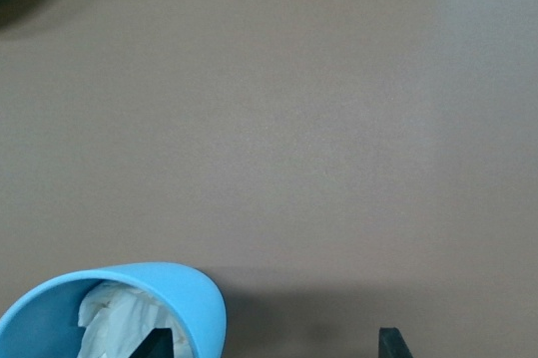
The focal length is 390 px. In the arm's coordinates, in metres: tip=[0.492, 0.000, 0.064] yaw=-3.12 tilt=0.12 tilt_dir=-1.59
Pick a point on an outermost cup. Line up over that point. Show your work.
Outermost cup: at (32, 346)
Going straight down, the gripper lands at: (283, 298)
Error right in the image ≈ -0.099 m
Error up in the image ≈ 0.001 m
Image right, in the arm's axes = (cos(yaw), sin(yaw)) = (cos(-3.12), sin(-3.12)) = (-1.000, -0.022)
Image up, in the arm's axes = (-sin(yaw), cos(yaw)) = (0.022, -1.000)
Move = error right × image right + error up × image up = -0.099 × (-1.000, -0.022) + 0.001 × (0.022, -1.000) = (0.099, 0.001) m
New position = tip + move = (0.492, 0.000) + (0.099, 0.001) = (0.591, 0.001) m
Distance to move = √(0.099² + 0.001²) = 0.099 m
Lined up before moving (within 0.02 m)? 0.099 ≥ 0.02, so no
